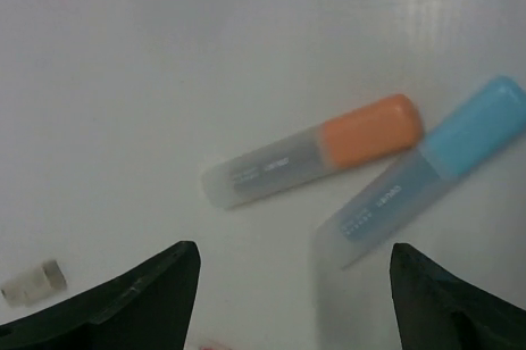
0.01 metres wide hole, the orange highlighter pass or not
no
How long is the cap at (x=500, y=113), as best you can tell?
approximately 0.046 metres
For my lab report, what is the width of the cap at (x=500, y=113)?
approximately 0.025 metres
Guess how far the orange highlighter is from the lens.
approximately 0.192 metres
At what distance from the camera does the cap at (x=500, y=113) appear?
approximately 0.178 metres
